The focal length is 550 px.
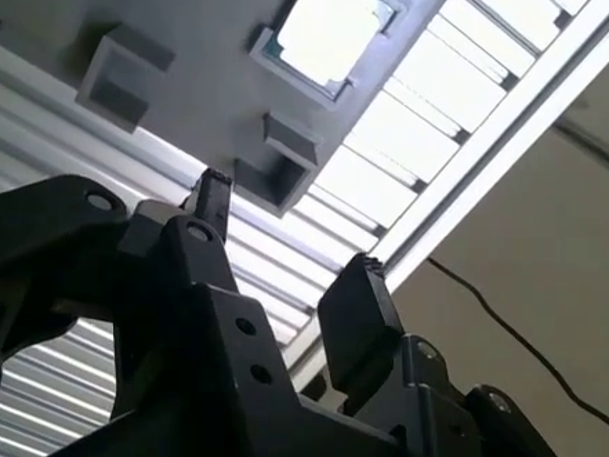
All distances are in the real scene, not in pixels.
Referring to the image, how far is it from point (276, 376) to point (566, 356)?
5.515 feet

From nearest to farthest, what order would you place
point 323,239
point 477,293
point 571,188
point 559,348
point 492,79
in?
point 492,79 < point 323,239 < point 571,188 < point 477,293 < point 559,348

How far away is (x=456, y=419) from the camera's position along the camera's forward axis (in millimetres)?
94

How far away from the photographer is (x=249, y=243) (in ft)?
1.21

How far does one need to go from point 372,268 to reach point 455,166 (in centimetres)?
22.2

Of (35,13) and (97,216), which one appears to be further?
(35,13)

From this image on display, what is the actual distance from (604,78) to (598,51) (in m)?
0.98

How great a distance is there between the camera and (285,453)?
0.07m

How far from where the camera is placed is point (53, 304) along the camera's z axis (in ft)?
0.31

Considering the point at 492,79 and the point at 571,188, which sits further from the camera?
the point at 571,188

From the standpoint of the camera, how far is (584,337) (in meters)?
1.51

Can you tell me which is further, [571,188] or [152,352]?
[571,188]

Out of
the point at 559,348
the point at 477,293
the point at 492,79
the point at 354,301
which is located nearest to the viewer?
the point at 354,301

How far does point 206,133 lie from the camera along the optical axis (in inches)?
12.78

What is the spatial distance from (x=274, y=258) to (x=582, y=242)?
3.953 feet

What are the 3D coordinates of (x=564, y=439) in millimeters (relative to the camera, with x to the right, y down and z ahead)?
(822, 671, 1744)

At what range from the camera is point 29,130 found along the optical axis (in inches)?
12.65

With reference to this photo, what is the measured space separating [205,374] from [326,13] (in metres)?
0.24

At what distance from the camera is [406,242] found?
381 millimetres

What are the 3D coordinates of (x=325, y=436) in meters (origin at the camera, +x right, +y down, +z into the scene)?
(0.003, 0.029, 0.075)

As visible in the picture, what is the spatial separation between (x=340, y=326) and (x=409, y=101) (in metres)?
0.22

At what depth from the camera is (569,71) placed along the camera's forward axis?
32.9cm

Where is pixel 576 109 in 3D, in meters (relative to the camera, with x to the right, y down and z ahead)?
(0.573, -0.250, 1.203)
